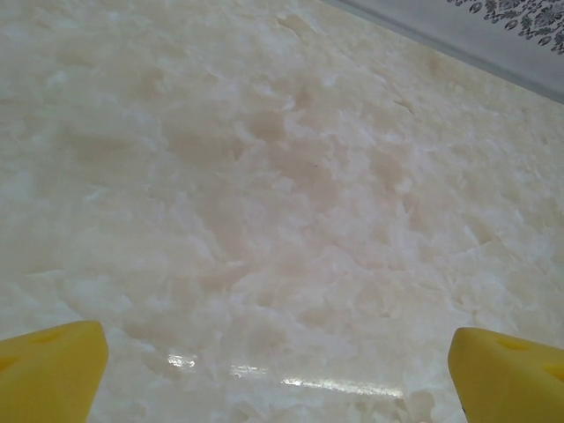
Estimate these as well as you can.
Q1. Camera distance of pixel (220,361)?
A1. About 24.8cm.

Q2. Pixel (17,304) to pixel (220,361), how far?
A2. About 13.8cm apart.

Q3. Camera distance of pixel (530,349)?
A3. It's about 7.6cm away.

Q4. which is nearer, pixel (17,304) or pixel (289,38)
A4. Pixel (17,304) is closer.

Q5. How far back from the lens is pixel (434,410)?
A5. Approximately 28.7cm.

Q6. How far off is pixel (448,335) from whoever took this picture?
A6. Maybe 31.5cm.

